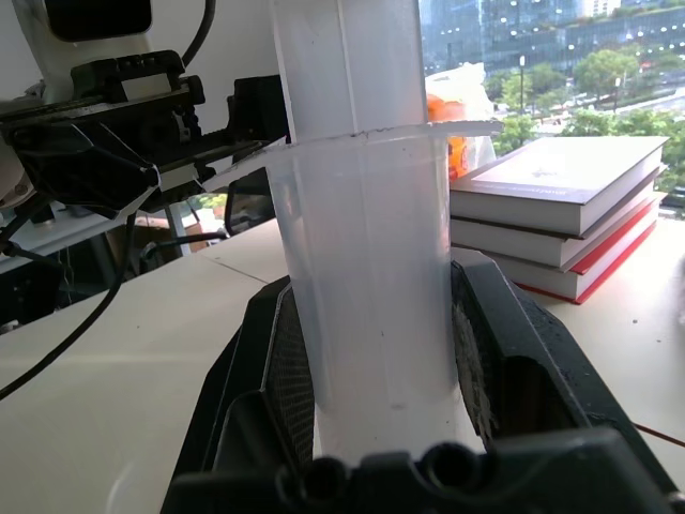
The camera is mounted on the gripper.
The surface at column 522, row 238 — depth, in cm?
37.3 centimeters
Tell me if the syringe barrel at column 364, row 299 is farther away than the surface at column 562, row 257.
no
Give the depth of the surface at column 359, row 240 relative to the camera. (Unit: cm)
7.9 centimeters
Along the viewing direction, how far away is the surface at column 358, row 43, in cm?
7.6 centimeters
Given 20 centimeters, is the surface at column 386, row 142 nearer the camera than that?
yes
